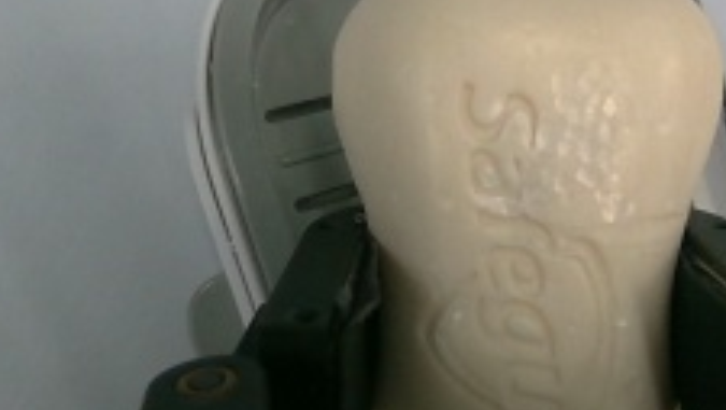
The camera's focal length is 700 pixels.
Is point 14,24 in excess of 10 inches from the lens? No
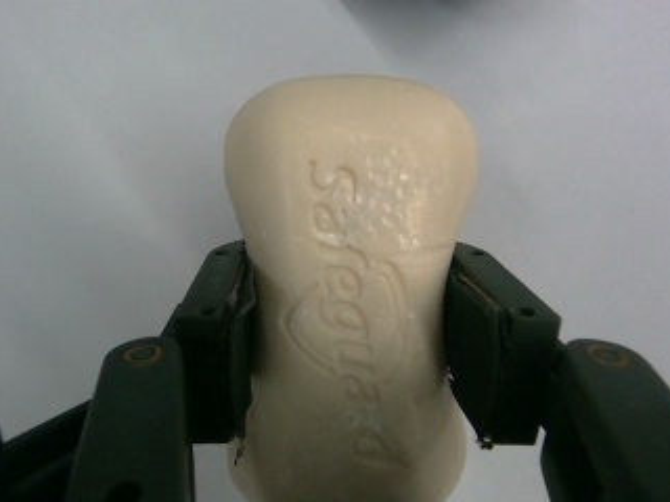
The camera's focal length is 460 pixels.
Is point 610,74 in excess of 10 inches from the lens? No
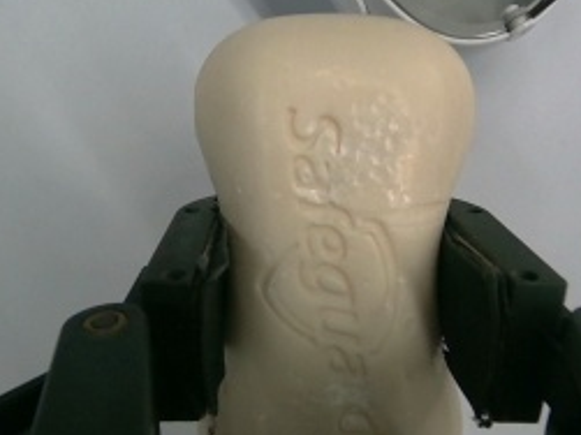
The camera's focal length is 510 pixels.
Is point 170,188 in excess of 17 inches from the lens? No
